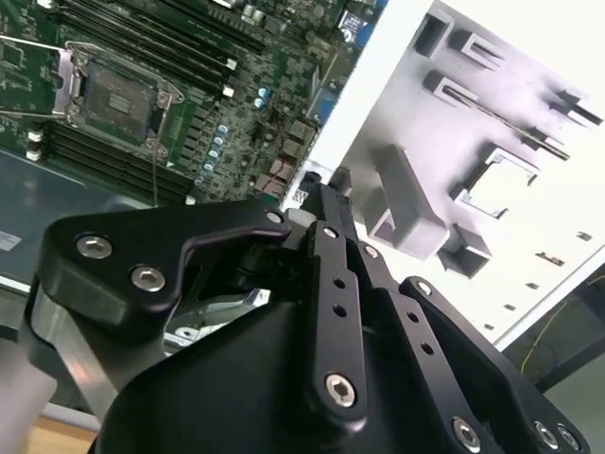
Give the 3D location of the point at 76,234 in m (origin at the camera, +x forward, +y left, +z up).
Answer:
(0.072, 0.044, -0.002)

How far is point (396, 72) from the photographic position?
32.1 centimetres

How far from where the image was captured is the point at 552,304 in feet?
1.509

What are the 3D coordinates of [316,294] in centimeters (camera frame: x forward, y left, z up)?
(8.5, -0.3, -1.6)

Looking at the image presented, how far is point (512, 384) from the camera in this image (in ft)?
0.292

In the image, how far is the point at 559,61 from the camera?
31.4 centimetres

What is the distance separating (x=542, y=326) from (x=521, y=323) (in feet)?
4.396

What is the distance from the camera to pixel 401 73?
322 mm

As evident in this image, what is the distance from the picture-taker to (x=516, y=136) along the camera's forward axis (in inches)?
13.63

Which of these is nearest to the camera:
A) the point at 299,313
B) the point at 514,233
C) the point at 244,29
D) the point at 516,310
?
the point at 299,313

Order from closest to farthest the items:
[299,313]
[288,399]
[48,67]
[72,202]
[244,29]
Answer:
1. [288,399]
2. [299,313]
3. [244,29]
4. [48,67]
5. [72,202]

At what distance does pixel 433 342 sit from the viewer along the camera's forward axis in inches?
3.43

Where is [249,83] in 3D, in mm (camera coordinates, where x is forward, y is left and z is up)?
(318, 44, 121)

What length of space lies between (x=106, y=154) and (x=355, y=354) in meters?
0.359

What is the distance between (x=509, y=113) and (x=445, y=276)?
196mm

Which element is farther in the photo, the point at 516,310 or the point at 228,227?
the point at 516,310

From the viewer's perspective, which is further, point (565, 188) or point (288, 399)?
point (565, 188)

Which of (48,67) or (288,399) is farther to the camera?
(48,67)

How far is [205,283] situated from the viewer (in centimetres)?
10.1

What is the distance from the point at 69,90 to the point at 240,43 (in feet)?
0.511

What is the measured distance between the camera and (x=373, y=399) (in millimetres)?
72

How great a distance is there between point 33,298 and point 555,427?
11.5cm

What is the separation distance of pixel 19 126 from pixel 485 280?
1.706 feet
